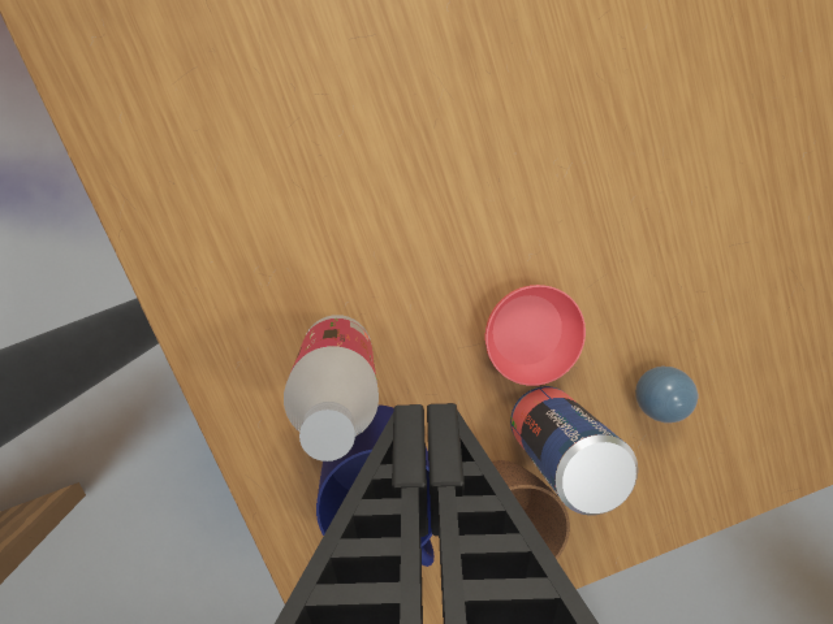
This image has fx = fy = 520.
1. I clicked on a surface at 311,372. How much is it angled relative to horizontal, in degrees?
65°
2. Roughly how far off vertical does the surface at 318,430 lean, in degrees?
90°
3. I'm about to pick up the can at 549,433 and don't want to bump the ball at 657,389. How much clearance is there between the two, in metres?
0.055 metres
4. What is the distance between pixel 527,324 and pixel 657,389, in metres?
0.131 metres
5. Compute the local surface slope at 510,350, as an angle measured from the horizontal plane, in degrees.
0°
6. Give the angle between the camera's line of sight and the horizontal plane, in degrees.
77°
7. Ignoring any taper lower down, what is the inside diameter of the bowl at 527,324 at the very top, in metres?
0.089 metres
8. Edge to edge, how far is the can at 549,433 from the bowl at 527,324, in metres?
0.012 metres
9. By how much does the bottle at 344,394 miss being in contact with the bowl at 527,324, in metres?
0.100 metres
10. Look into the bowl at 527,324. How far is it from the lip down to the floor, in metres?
0.024 metres
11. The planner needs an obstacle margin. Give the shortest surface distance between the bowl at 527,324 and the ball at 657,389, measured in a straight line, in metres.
0.072 metres
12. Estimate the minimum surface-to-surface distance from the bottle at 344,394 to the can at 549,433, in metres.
0.146 metres
